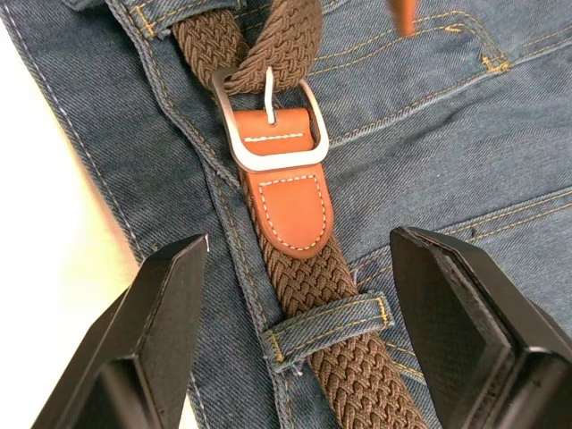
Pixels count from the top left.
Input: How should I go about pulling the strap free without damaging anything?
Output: Undo the fastening first, then slide the strap gently through the loops rather than yanking it.
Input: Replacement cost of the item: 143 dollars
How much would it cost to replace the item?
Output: 143 dollars
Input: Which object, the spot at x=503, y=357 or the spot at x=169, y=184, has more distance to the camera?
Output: spot at x=169, y=184
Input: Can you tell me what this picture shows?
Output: A brown woven belt with a metal buckle and orange-brown leather pieces is threaded through the loops of blue jeans, with dark gripper fingers at the bottom of the view.
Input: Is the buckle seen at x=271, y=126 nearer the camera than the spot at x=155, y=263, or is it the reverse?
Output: spot at x=155, y=263
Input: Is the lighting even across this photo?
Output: No, the jeans are clearly lit, but the pale surface at the left edge is very bright and washed out.
